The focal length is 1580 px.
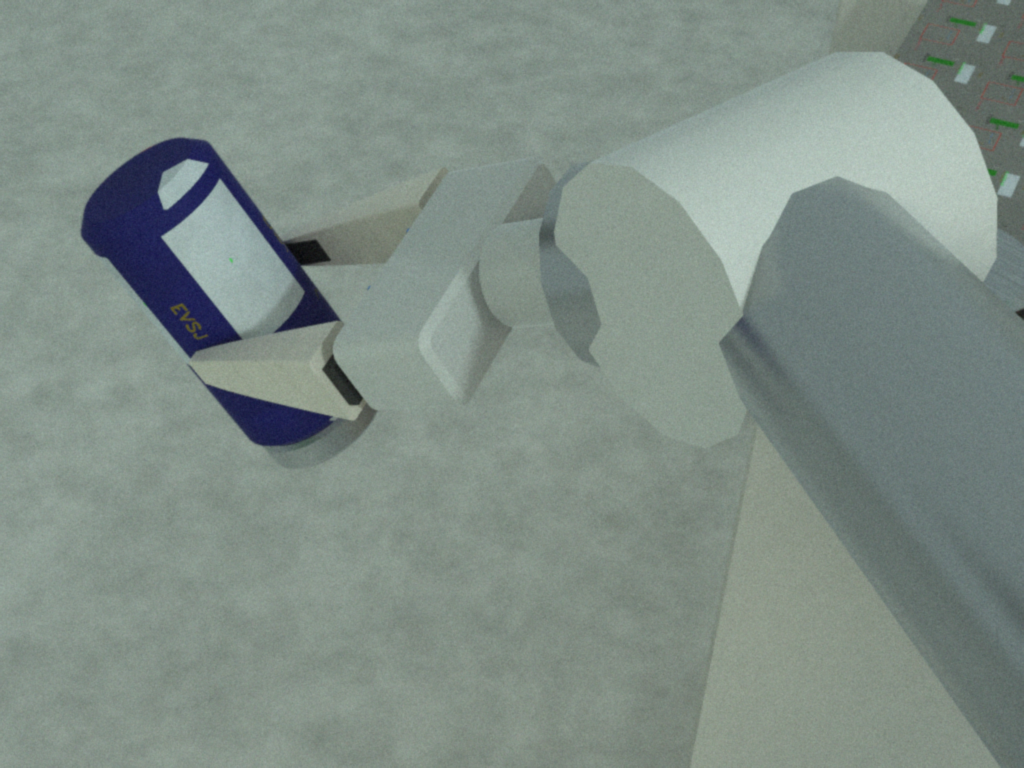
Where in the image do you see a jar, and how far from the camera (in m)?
[213, 280], 0.657 m

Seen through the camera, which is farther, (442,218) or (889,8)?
(889,8)

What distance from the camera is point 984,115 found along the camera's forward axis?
917 millimetres

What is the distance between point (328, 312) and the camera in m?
0.70

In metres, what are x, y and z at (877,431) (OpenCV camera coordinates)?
(0.093, 0.012, 0.402)

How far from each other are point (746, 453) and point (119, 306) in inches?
36.92

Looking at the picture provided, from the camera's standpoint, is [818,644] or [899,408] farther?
[818,644]

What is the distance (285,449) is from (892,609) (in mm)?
373

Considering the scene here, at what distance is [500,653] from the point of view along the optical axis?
1.84m

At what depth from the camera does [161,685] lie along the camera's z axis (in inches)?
71.43

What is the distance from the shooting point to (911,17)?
3.634 ft

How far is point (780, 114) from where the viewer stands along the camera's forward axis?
19.85 inches

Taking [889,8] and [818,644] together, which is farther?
[889,8]

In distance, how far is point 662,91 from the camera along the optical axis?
2.71 metres

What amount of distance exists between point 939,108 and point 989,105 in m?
0.44

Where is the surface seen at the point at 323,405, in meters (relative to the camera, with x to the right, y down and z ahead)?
(-0.074, 0.008, 0.620)

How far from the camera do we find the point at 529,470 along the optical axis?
2.05 metres

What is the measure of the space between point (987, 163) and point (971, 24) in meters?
0.15
